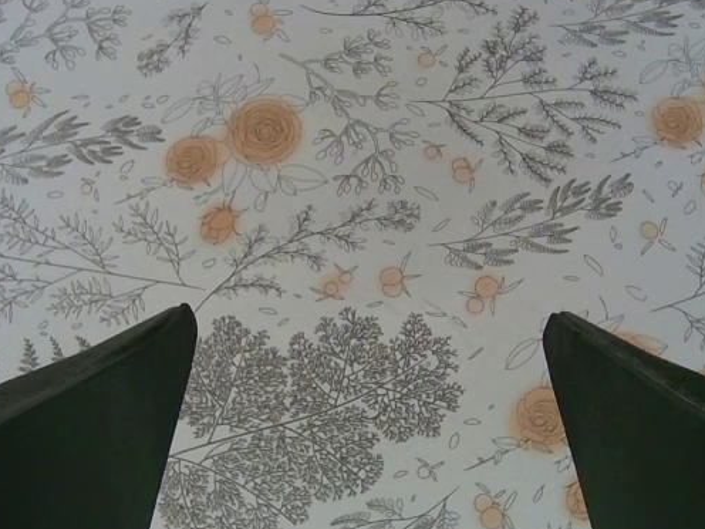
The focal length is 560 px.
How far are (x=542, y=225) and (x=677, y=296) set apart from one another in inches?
2.96

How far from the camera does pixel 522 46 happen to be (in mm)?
304

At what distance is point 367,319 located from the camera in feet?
0.906

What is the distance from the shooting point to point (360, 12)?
313 millimetres

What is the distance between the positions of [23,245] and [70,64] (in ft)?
0.342

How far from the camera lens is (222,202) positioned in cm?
29.2

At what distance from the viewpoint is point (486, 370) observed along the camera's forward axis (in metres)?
0.268

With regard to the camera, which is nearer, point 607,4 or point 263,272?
point 263,272

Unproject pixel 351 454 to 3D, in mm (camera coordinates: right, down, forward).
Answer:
(0, 89, 263)

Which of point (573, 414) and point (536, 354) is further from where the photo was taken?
point (536, 354)

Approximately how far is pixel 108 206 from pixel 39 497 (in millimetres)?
234

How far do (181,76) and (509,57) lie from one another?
182mm

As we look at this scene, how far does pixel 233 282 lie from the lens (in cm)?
28.3

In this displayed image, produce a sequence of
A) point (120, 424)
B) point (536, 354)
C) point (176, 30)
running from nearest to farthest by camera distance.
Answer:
1. point (120, 424)
2. point (536, 354)
3. point (176, 30)

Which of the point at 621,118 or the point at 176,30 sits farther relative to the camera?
the point at 176,30

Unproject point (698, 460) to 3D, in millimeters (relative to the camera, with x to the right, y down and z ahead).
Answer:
(50, 28, 78)

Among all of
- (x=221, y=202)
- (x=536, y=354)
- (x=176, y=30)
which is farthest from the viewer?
(x=176, y=30)

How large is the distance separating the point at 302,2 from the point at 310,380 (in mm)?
210

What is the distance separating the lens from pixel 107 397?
10.4 cm

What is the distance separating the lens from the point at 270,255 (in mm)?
285

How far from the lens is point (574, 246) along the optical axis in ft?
0.916

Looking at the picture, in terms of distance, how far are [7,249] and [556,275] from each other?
280mm

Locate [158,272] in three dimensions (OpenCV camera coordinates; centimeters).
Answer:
(-9.8, 0.4, 28.6)
